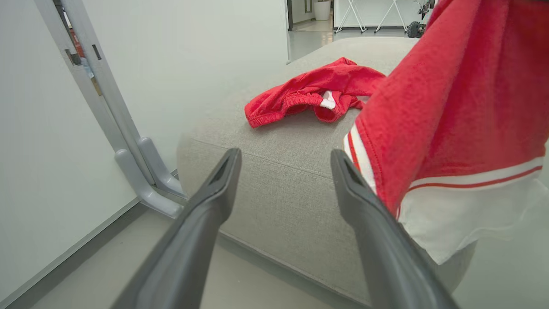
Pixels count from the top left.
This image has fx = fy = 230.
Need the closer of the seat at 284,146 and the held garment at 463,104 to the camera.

held garment

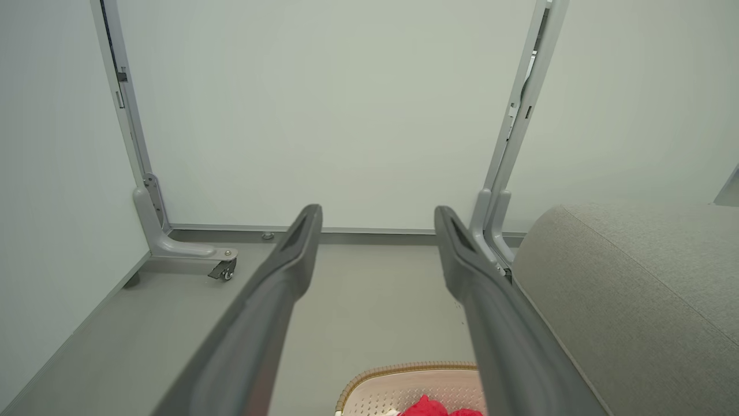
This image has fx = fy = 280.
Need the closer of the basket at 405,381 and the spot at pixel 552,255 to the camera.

basket at 405,381

